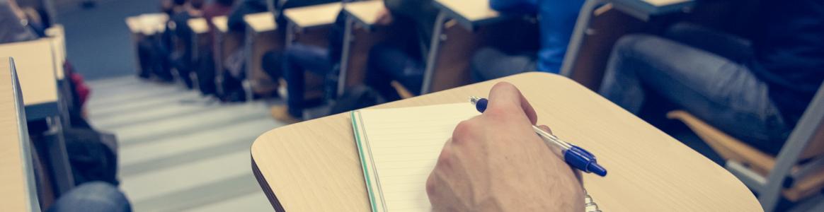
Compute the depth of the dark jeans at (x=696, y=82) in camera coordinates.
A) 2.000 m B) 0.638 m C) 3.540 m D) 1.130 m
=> A) 2.000 m
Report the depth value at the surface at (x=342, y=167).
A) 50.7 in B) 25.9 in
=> A) 50.7 in
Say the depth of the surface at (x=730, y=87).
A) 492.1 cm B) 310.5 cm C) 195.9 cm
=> C) 195.9 cm
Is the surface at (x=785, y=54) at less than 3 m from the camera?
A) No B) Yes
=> B) Yes
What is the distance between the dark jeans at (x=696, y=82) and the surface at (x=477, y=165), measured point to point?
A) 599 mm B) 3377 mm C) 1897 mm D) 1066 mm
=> D) 1066 mm
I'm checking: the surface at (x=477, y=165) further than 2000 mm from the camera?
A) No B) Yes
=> A) No
